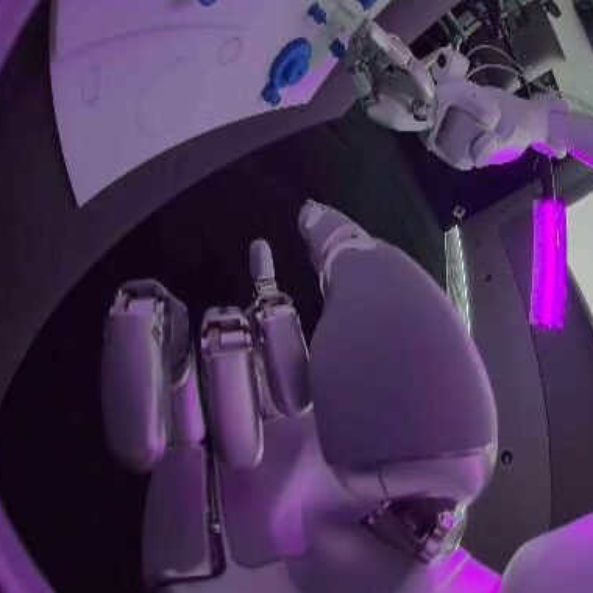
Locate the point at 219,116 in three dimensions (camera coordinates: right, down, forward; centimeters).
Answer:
(-9.4, -16.5, 20.2)

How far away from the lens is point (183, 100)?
5.59 inches

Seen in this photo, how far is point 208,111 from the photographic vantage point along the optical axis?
181 mm

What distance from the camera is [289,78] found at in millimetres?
206

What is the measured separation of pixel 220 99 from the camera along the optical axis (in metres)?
0.179

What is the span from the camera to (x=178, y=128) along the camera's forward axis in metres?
0.166

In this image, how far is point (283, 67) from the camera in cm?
19.0

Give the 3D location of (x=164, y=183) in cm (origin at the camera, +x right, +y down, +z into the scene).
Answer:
(-17.2, -11.3, 22.7)

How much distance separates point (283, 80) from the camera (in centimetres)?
20.7

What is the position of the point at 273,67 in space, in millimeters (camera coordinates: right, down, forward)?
(-33, -212, 189)

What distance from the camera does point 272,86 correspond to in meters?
0.213

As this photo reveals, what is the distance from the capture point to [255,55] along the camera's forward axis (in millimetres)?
157
